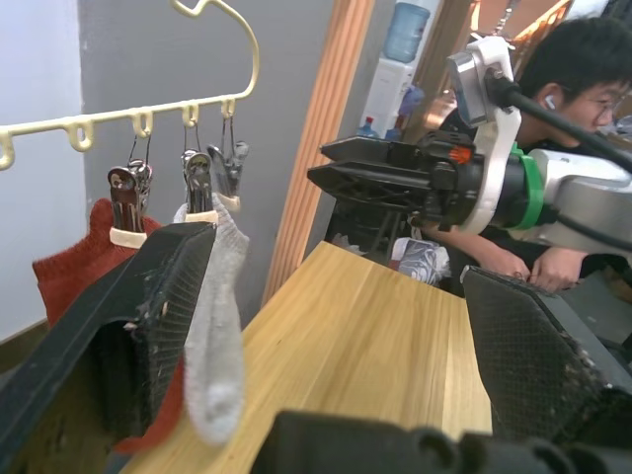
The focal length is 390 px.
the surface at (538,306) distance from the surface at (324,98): 44.0 cm
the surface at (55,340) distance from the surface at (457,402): 42.2 cm
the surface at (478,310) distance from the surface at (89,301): 8.8 cm
